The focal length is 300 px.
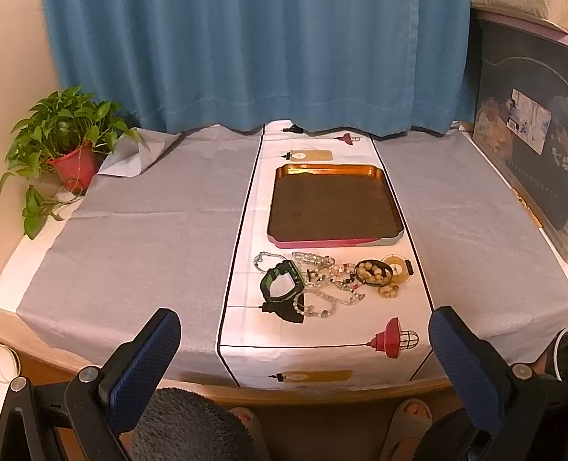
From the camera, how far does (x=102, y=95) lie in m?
0.71

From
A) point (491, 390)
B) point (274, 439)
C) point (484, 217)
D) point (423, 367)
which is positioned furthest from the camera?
point (274, 439)

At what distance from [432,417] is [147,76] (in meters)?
1.29

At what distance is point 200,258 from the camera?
20.37 inches

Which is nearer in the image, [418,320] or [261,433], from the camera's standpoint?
[418,320]

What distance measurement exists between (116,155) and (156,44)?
0.33 m

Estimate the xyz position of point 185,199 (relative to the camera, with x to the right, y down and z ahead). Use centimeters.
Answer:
(-22.7, -7.1, 65.4)

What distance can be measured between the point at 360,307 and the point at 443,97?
661 millimetres

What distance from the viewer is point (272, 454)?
0.66 metres

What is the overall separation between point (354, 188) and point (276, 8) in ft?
1.72

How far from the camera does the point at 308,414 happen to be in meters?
0.75

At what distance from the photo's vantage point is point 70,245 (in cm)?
56.9

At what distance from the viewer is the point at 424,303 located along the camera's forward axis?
41.1 cm

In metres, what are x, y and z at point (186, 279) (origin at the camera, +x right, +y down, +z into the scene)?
(-0.170, 0.084, 0.487)

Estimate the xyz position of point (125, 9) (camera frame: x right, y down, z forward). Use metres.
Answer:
(-0.446, -0.591, 0.544)

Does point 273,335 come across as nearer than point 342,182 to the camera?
Yes

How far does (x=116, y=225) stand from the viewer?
60.8cm

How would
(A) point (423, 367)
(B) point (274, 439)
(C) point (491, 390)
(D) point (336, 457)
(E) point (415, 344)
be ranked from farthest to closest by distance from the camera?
(B) point (274, 439) > (D) point (336, 457) > (A) point (423, 367) > (E) point (415, 344) > (C) point (491, 390)

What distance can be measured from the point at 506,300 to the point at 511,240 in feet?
0.51

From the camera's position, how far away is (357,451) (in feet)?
2.12

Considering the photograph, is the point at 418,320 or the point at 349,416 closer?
the point at 418,320

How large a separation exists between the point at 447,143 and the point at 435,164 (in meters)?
0.15

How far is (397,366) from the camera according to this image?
1.328 ft
